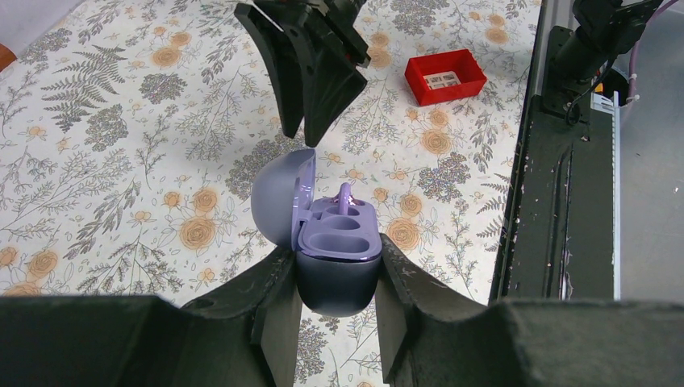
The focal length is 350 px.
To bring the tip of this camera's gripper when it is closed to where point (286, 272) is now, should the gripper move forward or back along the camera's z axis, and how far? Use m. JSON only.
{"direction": "back", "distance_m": 0.050}

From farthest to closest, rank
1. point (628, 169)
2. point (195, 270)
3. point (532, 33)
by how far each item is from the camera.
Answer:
point (532, 33) > point (628, 169) > point (195, 270)

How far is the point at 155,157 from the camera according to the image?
17.08 inches

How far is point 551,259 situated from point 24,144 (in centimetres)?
66.1

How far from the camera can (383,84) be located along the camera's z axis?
0.517m

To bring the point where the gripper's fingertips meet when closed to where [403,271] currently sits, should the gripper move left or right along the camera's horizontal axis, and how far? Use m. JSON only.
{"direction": "right", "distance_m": 0.019}

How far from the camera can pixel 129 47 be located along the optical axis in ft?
1.675

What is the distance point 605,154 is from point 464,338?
1.869 feet

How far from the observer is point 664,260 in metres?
0.420

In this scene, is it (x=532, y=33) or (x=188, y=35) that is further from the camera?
(x=532, y=33)

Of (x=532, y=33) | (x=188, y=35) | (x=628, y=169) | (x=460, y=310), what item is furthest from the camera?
(x=532, y=33)

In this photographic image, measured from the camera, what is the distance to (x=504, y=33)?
58.9cm

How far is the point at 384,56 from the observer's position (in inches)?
21.32

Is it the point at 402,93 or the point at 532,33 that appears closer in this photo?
the point at 402,93

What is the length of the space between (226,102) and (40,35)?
0.307 metres

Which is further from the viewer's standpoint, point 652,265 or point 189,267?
point 652,265

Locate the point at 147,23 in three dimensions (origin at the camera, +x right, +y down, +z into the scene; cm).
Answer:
(-30.7, -27.1, 53.6)

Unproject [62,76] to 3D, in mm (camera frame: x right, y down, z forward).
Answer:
(-392, -169, 478)

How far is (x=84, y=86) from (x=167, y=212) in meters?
0.240

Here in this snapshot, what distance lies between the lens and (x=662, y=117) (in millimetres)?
526

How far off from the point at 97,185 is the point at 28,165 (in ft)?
0.295

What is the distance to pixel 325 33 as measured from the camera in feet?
0.850

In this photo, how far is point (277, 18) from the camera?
0.267 meters

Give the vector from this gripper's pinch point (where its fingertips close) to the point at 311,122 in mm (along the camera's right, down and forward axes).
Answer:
(-26, -86, 160)

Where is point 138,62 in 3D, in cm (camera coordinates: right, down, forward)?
(-29.9, -19.6, 50.0)

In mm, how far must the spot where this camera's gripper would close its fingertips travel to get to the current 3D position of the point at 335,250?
36

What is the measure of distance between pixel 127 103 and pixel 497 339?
54.9 cm
